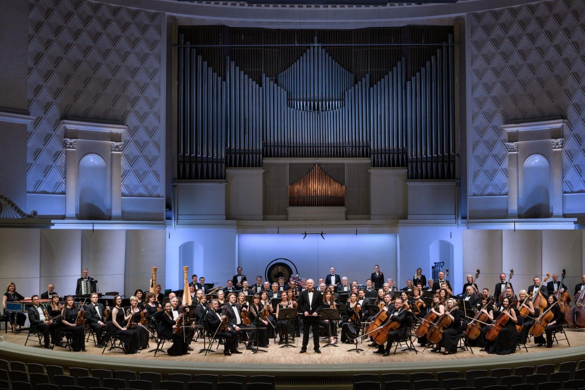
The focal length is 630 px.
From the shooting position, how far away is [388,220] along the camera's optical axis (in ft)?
58.4

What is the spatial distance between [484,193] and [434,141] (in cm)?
203

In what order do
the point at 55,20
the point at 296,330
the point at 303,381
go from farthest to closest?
the point at 55,20, the point at 296,330, the point at 303,381

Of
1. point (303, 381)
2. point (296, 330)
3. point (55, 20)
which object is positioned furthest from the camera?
point (55, 20)

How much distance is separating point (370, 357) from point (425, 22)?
1092 centimetres

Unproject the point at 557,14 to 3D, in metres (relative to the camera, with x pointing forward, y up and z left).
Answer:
(16.35, 4.67, -6.89)

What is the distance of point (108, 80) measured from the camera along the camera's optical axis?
56.1 ft

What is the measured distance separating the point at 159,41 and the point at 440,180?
28.6 feet

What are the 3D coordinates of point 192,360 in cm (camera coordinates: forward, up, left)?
(1080, -283, 171)

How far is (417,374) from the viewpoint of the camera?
8117 mm

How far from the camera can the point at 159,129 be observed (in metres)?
17.6

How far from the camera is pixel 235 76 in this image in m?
18.2

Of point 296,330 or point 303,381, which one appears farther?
point 296,330

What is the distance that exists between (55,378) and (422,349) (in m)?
6.68

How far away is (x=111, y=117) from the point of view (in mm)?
17078

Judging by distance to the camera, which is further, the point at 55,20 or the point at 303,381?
the point at 55,20

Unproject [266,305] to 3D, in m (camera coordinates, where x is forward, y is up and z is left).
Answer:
(11.83, -2.06, 0.48)

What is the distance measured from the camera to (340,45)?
17.9m

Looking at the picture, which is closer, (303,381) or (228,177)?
(303,381)

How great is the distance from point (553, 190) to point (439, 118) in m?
3.69

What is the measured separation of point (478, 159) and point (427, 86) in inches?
101

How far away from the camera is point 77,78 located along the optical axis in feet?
54.6

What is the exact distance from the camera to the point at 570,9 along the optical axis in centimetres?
1616
